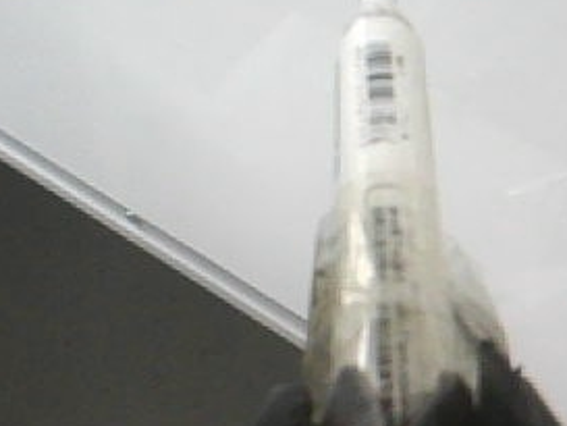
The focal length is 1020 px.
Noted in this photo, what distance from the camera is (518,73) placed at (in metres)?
0.391

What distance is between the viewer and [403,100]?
0.554 feet

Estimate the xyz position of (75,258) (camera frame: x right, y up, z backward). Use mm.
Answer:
(-248, -54, -1270)

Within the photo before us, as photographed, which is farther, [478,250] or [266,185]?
[266,185]

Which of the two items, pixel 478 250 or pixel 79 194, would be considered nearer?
pixel 478 250

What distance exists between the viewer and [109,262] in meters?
1.267

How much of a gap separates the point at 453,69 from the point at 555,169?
0.057 metres

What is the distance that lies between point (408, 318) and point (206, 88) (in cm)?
37.1

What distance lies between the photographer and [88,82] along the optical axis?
0.507 m

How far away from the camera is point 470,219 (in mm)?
434

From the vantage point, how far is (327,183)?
46.5 cm

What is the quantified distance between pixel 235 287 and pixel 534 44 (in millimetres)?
213

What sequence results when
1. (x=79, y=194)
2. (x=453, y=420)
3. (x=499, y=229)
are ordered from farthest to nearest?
(x=79, y=194) → (x=499, y=229) → (x=453, y=420)

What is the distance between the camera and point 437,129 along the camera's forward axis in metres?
0.422

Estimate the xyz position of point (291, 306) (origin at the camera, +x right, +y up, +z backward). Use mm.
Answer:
(4, -47, -514)

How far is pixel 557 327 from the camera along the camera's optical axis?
43.8 centimetres

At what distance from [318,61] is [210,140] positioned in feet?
0.254

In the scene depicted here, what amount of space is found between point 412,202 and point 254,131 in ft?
1.134

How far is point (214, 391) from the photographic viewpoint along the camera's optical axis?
3.948 ft

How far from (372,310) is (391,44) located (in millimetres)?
89

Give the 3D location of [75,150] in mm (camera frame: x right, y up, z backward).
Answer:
(-105, 32, -535)

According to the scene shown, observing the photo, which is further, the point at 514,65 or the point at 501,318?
the point at 501,318

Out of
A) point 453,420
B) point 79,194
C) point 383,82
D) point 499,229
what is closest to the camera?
point 453,420
